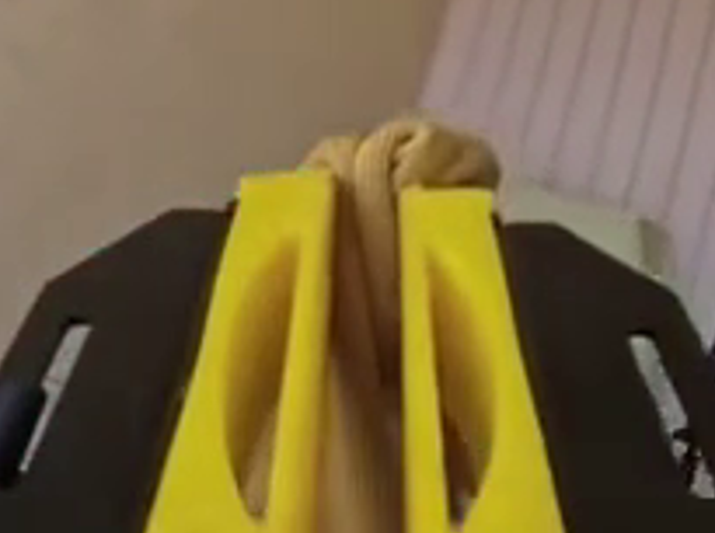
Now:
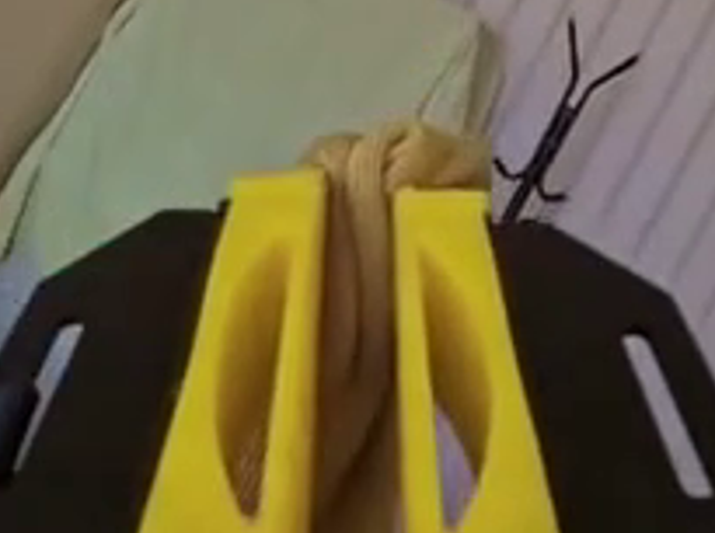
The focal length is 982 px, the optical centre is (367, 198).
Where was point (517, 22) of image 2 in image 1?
[676, 210]
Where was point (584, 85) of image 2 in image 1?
out of view
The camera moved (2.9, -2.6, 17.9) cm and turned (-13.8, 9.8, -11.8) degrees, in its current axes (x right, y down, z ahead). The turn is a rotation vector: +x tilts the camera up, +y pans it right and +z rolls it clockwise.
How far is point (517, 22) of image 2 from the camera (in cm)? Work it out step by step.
In image 1: (676, 210)
Lens distortion: too large to triangulate
Depth by eye ≈ 280.6 cm
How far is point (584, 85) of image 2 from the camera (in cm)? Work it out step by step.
In image 1: out of view, so can't triangulate
Depth by eye ≈ 273.8 cm
